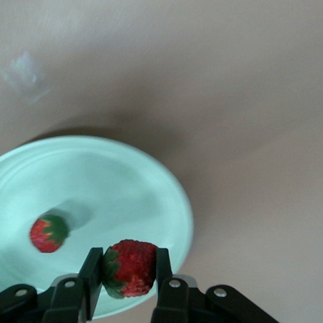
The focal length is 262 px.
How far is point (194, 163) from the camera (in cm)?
24.6
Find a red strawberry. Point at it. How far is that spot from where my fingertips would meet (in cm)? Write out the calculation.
Where the fingertips would meet: pixel (128, 262), depth ≈ 16.4 cm
Red strawberry: pixel (132, 266), depth ≈ 14.6 cm
Ahead = object depth - fingertip depth = 14.6 - 16.4 = -1.8 cm
Right of the fingertips ≈ 0.4 cm
Down from the fingertips ≈ -0.5 cm
Distance = √(ahead² + right² + down²) = √((-1.8)² + 0.4² + (-0.5)²) = 1.9 cm
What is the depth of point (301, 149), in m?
0.258
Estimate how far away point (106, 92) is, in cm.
20.8
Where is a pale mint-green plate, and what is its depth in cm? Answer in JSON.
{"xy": [95, 175], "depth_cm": 22.9}
